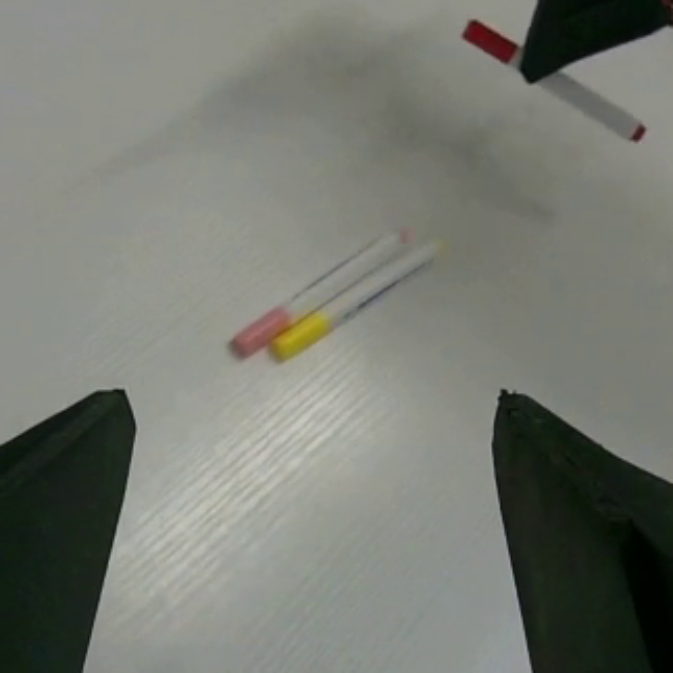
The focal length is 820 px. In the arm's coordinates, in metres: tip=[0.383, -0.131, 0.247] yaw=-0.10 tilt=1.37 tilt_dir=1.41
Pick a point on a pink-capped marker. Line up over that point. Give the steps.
Pink-capped marker: at (386, 246)
Going straight down, the gripper lands at: (175, 605)
Offset right in the picture ≈ 0.102 m
Offset up in the picture ≈ 0.196 m
Picture right, in the arm's axes = (cos(yaw), sin(yaw)) = (cos(-0.10), sin(-0.10)) = (0.995, -0.100)
Picture up, in the arm's axes = (-sin(yaw), cos(yaw)) = (0.100, 0.995)
Move = offset right * picture right + offset up * picture up = 0.102 * (0.995, -0.100) + 0.196 * (0.100, 0.995) = (0.121, 0.185) m
New position = tip + move = (0.383, -0.131) + (0.121, 0.185) = (0.504, 0.054) m
Distance to move = sqrt(0.121^2 + 0.185^2) = 0.221 m
Lined up to begin with (within 0.02 m)? 0.221 >= 0.02, so no
